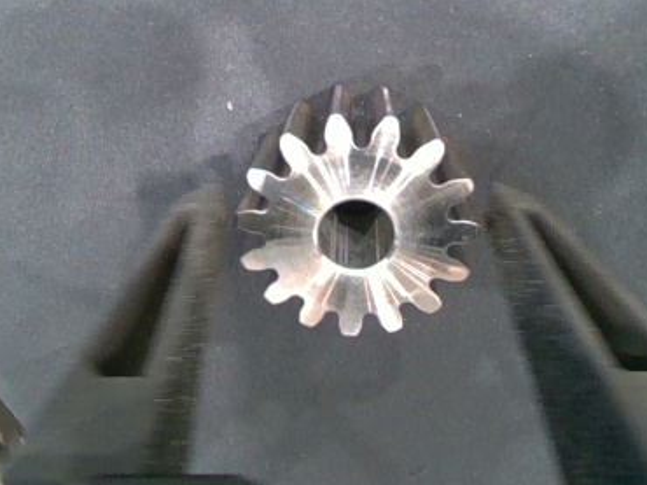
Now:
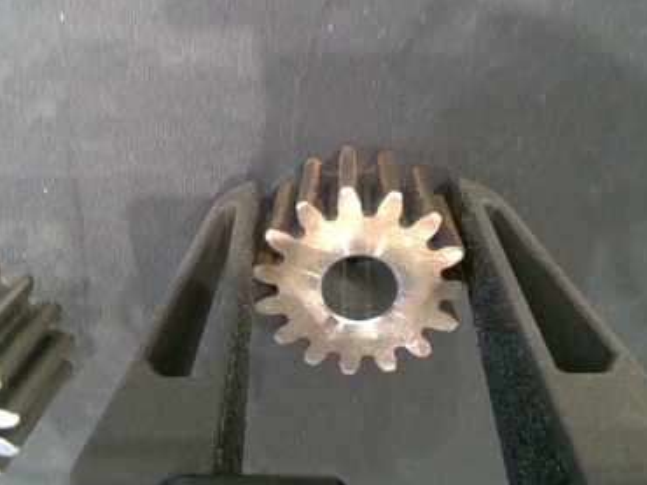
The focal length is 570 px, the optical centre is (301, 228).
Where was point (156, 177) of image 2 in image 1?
[645, 80]
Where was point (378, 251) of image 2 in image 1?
moved
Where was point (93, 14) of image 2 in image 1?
out of view
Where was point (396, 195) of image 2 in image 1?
moved
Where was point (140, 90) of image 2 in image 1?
out of view
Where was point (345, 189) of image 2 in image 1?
moved
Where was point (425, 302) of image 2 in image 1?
moved
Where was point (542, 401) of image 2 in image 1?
on the gripper
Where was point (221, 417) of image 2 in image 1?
on the gripper
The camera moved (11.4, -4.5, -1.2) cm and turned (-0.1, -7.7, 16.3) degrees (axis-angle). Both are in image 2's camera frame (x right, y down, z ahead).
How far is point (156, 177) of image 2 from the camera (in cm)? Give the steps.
In image 1: (645, 80)
Lens distortion: small
With the camera's turn undone = (645, 80) rotated by (0.1, 7.7, -16.3) degrees = (695, -45)
Parallax in x = 695 - 156 = 539 px
Pixels from centre = 695 - 301 = 394 px
Depth = (focal length * move right - pixels from centre * move ahead) / parallax = (570 * 11.4 - 394 * (-1.2)) / 539 = (6498 - (-472.8)) / 539 = 6970.8 / 539 = 12.9 cm
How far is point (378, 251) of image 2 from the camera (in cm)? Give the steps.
In image 1: it moved, so can't triangulate
Depth ~ 10.5 cm
